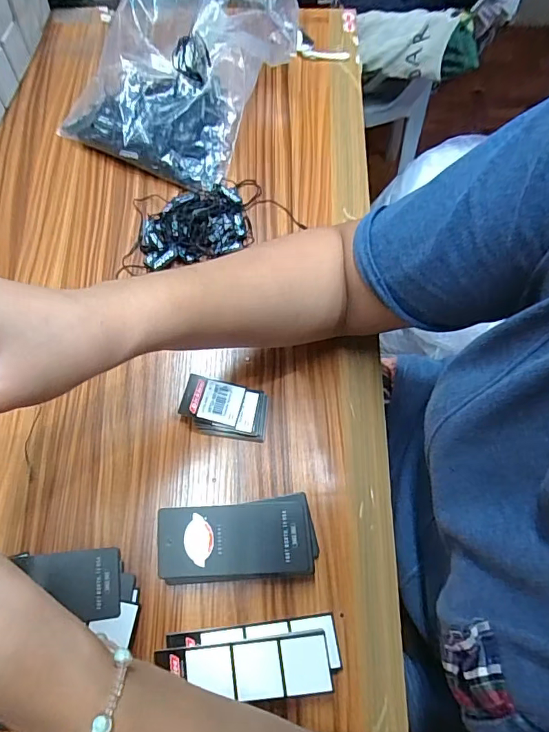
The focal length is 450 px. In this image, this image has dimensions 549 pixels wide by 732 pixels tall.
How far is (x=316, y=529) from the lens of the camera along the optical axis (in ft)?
1.14

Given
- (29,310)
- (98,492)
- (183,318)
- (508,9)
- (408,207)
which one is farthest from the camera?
(508,9)

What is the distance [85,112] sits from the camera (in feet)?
1.57

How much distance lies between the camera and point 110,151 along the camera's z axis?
1.543 ft

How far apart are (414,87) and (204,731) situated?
1.32 meters

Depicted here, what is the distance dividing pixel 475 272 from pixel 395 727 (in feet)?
0.99

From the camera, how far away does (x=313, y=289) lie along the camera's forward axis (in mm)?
315

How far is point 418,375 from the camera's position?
1.646ft

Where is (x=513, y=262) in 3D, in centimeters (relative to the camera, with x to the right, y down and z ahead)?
(11.7, -4.9, 24.5)

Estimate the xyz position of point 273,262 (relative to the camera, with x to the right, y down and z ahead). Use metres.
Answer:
(-0.002, -0.064, 0.302)

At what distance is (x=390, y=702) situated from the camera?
306 millimetres

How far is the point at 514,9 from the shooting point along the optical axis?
154.5 cm

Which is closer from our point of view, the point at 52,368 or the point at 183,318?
the point at 52,368

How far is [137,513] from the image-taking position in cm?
33.9

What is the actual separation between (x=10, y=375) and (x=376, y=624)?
12.02 inches

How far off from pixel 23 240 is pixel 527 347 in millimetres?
435

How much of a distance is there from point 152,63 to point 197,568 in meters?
0.48

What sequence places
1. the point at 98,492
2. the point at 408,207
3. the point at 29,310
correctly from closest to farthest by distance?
the point at 29,310
the point at 408,207
the point at 98,492

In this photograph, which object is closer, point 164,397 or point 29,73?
point 164,397

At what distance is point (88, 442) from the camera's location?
36.0 cm

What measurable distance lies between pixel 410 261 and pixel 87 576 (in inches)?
12.09

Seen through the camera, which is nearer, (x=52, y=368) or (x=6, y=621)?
(x=6, y=621)

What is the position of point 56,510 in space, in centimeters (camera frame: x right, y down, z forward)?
(-17.5, 11.7, 33.3)
